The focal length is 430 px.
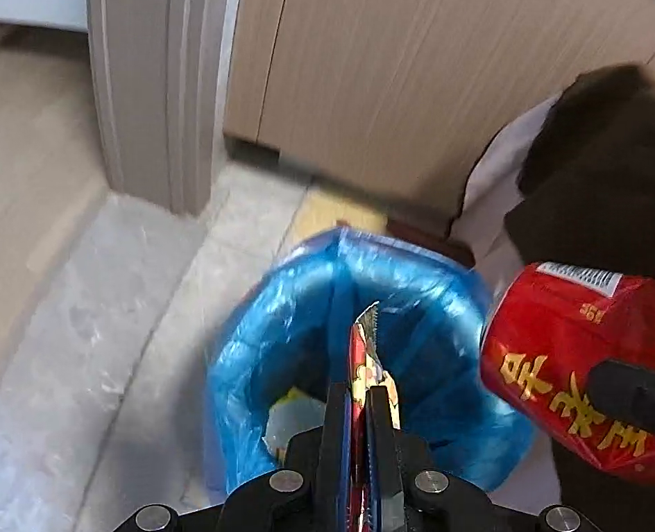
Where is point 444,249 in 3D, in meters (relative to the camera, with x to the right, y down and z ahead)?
(0.211, -0.031, 0.756)

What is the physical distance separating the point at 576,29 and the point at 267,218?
543 mm

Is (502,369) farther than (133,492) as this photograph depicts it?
No

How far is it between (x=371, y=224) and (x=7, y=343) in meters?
0.629

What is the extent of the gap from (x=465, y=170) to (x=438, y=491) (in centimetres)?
59.1

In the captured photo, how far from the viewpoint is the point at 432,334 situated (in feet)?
1.149

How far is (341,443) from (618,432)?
0.094m

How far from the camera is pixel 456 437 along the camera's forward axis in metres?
0.311

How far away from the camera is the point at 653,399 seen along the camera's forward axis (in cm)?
8.6

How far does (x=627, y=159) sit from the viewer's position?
0.272 metres

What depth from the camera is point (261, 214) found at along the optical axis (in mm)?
711

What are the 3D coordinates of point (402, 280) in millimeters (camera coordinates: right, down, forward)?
(60, 11, 336)

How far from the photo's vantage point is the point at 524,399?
0.469 feet

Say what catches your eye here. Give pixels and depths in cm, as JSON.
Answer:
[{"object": "blue-lined bin", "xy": [298, 343], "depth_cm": 34.5}, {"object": "foil wrapper", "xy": [363, 364], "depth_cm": 12.0}]

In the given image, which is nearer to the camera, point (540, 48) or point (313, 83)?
point (540, 48)

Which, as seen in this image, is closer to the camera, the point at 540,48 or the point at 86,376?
the point at 540,48

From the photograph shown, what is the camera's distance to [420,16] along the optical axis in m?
0.434

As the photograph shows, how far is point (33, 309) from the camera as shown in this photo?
1.690 ft
